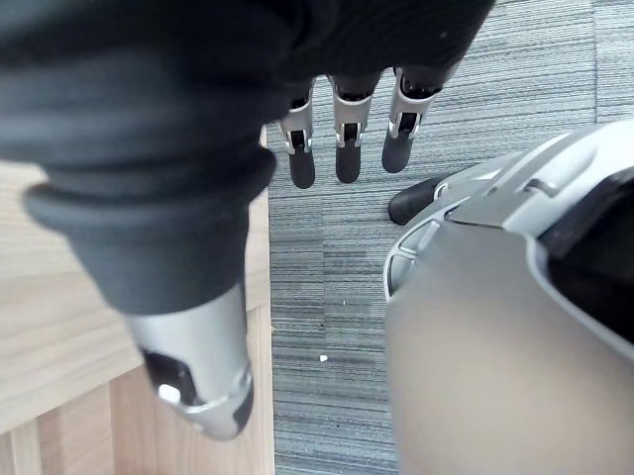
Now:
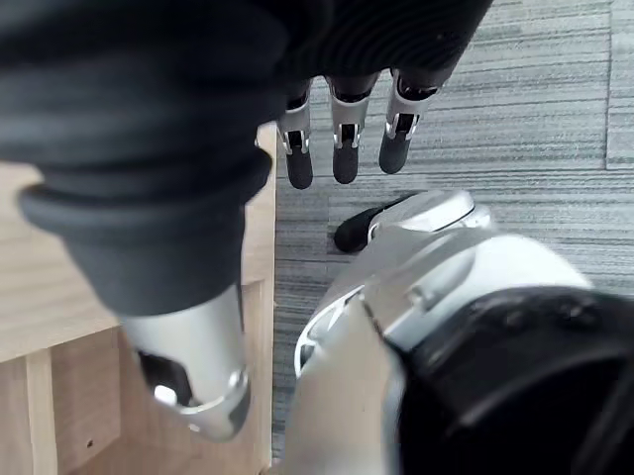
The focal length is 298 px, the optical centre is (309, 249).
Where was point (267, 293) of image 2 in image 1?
[265, 318]
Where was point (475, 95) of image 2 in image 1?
[464, 109]
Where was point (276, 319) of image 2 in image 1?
[275, 343]
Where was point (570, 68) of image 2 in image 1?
[557, 79]
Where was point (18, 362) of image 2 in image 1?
[2, 439]
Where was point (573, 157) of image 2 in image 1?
hidden
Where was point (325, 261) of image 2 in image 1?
[322, 282]
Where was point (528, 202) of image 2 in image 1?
hidden
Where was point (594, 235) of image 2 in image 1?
hidden
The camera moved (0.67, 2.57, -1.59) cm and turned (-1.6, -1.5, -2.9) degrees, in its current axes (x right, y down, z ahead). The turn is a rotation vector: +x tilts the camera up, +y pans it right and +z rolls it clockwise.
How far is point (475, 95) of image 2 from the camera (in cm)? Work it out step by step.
Same point in image 1: (464, 109)
Lens distortion: small
With the camera's turn undone = (464, 109) rotated by (1.6, 1.5, 2.9) degrees = (484, 105)
Disparity in y = 105 - 95 = 10 px
Pixels from centre = 105 - 249 = -144 px
Depth = (focal length * move down - pixels from centre * move ahead) / disparity = (298 * 2.57 - (-144) * (-1.59)) / 10 = (765.86 - 228.96) / 10 = 536.9 / 10 = 53.7 cm
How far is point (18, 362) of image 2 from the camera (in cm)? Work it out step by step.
Same point in image 1: (2, 439)
Lens distortion: too large to triangulate
Depth by eye ≈ 21.3 cm
